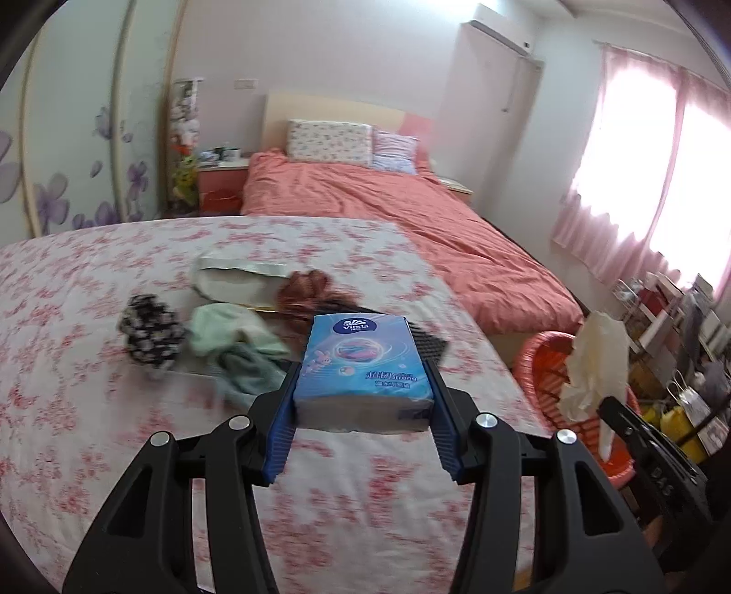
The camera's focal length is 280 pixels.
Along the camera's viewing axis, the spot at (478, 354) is 31 centimetres out.
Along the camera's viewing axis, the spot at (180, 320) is 25 centimetres out.
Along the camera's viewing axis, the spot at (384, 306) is 34 centimetres out.
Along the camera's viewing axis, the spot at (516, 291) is 98 centimetres out.
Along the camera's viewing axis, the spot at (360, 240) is 47 centimetres out.
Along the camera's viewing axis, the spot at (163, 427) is 16 centimetres out.
